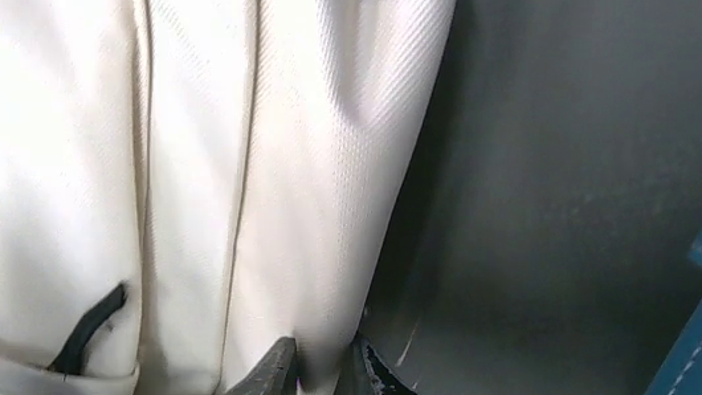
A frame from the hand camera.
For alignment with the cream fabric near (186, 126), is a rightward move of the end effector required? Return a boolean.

false

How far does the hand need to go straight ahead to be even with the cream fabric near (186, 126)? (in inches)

approximately 1.8 in

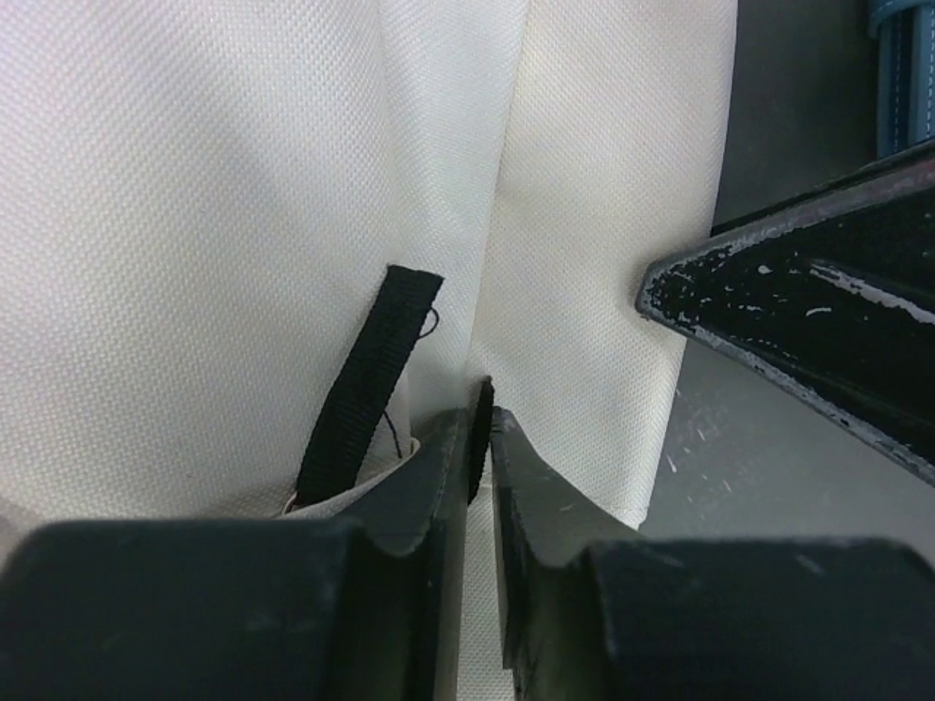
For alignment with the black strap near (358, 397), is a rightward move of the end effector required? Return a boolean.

false

